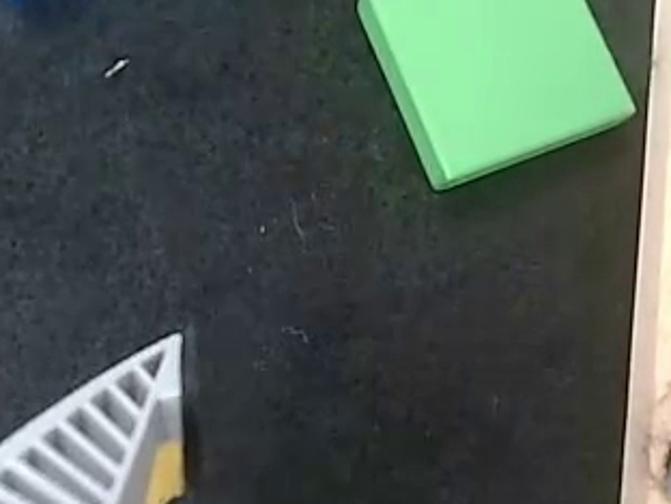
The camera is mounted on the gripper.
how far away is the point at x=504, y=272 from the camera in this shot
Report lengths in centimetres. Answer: 16.4
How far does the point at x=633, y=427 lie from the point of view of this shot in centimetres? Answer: 16.2
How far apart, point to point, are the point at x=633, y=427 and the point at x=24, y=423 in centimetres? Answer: 9.6
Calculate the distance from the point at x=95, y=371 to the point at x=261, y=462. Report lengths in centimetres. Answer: 2.9
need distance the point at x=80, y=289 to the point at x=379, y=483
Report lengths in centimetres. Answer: 5.6
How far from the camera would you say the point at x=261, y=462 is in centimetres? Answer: 15.2
